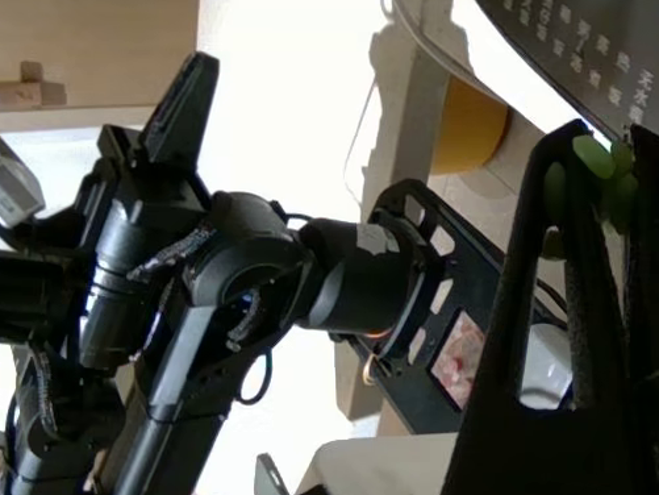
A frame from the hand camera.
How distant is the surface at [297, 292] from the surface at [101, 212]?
around 5.4 inches

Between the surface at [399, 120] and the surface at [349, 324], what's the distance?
around 7.4 inches

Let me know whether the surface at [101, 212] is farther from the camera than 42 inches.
no

